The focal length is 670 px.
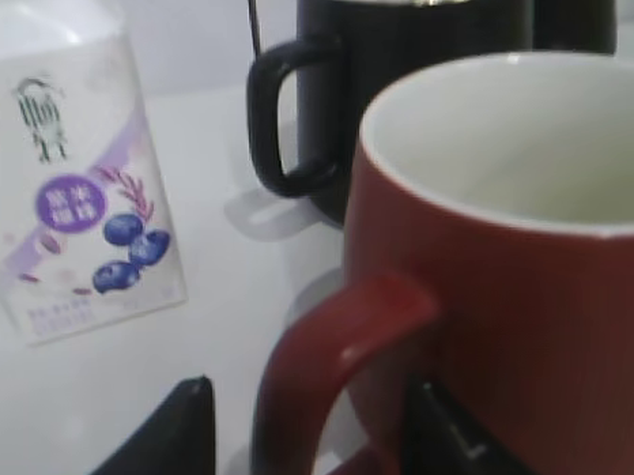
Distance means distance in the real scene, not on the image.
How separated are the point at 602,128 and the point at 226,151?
0.628ft

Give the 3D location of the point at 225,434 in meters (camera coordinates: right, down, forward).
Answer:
(-0.025, 0.053, 0.177)

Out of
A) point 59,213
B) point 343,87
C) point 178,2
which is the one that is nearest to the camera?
point 59,213

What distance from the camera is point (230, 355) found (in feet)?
0.664

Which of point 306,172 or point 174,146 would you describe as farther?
point 174,146

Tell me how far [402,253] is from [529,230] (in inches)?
1.00

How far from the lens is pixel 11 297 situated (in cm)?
20.0

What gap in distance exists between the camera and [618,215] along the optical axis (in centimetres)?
16.7

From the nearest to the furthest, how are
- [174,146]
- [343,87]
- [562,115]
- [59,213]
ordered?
[562,115]
[59,213]
[343,87]
[174,146]

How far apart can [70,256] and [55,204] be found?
18 millimetres

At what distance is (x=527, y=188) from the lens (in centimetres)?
18.1

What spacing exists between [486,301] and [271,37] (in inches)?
11.83

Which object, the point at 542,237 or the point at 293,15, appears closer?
the point at 542,237

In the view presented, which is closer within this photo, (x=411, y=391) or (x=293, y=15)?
(x=411, y=391)

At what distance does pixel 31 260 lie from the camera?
19.5 cm

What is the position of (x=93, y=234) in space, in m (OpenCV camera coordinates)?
(-0.067, -0.001, 0.197)

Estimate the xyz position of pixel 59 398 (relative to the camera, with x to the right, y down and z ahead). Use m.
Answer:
(-0.075, 0.047, 0.192)

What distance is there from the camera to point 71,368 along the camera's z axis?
0.662ft

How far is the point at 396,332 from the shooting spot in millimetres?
115

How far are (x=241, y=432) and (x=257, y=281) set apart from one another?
0.216 feet

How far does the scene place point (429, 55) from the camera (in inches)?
8.32

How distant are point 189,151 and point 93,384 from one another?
6.00 inches

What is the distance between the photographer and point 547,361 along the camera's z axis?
115 millimetres
